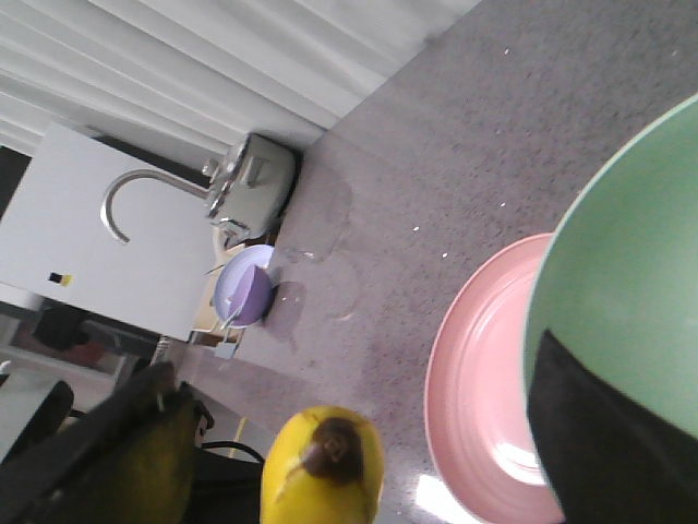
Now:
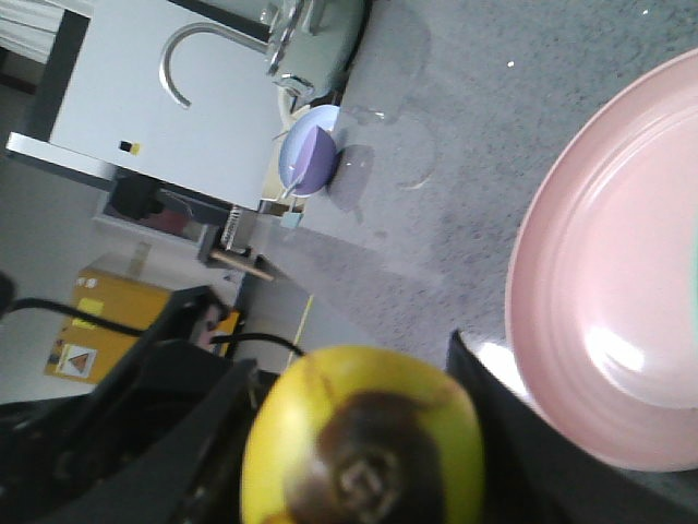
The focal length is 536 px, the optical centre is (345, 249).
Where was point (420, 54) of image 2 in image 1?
[345, 210]
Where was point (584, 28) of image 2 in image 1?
[465, 209]
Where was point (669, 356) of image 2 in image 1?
hidden
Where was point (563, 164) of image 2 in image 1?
[456, 308]
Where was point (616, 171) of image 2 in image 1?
[492, 314]
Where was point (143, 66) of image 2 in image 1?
[81, 204]
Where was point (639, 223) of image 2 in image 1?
[509, 351]
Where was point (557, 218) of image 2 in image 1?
[456, 348]
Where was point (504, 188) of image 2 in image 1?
[418, 323]
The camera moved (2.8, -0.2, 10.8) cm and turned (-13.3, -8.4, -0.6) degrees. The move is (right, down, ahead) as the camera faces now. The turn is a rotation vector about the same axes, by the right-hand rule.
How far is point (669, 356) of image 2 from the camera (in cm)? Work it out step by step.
Match in image 1: hidden, so can't triangulate
Depth by eye: about 25.2 cm
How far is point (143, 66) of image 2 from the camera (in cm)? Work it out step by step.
Match in image 1: (81, 204)
Lens distortion: small
With the camera's turn undone = (81, 204) rotated by (13.3, 8.4, 0.6) degrees = (164, 78)
Shift in x = 164 - 143 = 21 px
Pixels from centre = 164 - 345 = -181 px
Depth = (focal length * move right - pixels from centre * move ahead) / shift = (536 * 2.8 - (-181) * 10.8) / 21 = (1500.8 - (-1954.8)) / 21 = 3455.6 / 21 = 164.6 cm
